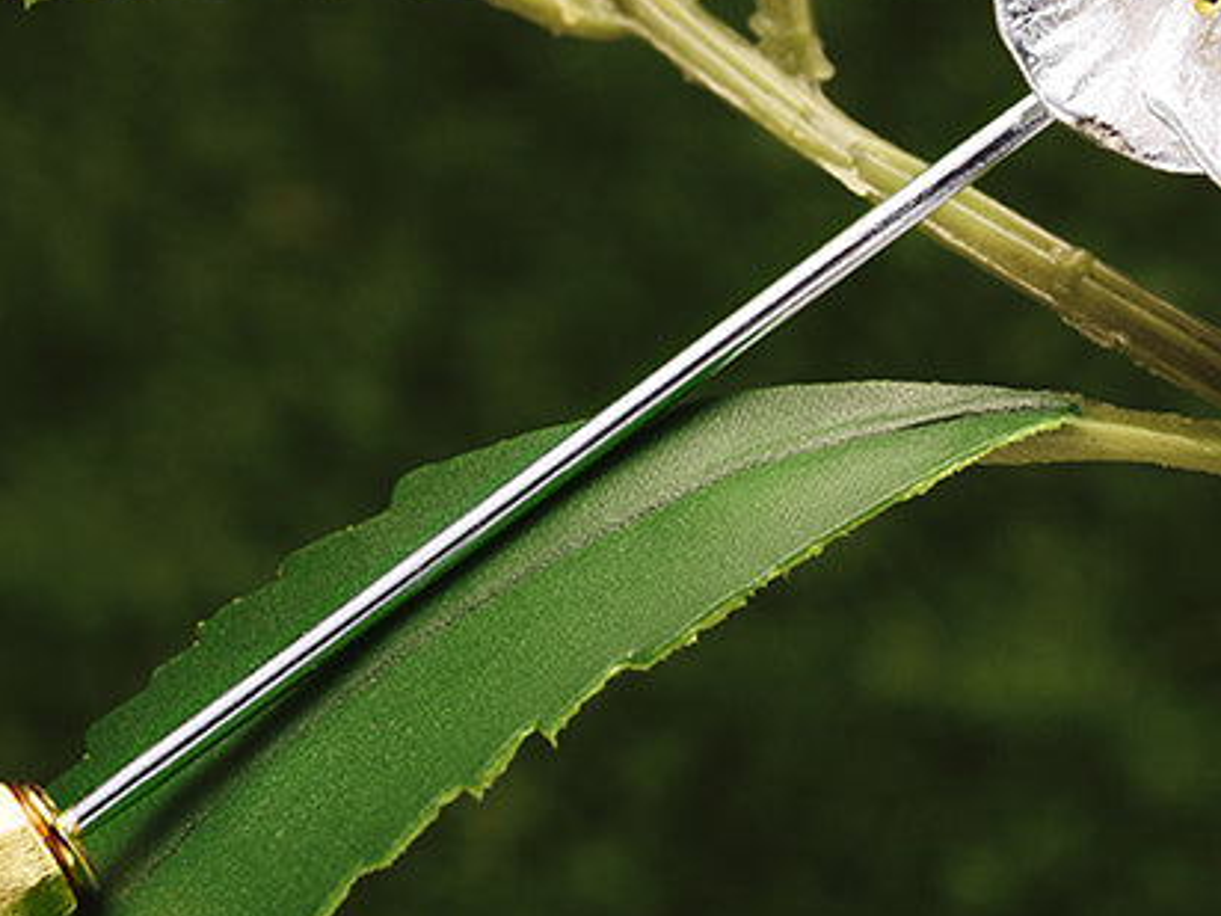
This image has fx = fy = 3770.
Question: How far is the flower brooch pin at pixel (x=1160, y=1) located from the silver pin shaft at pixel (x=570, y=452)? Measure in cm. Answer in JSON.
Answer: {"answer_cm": 2.4}

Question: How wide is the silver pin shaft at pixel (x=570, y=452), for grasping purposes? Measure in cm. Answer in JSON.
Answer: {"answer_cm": 0.1}

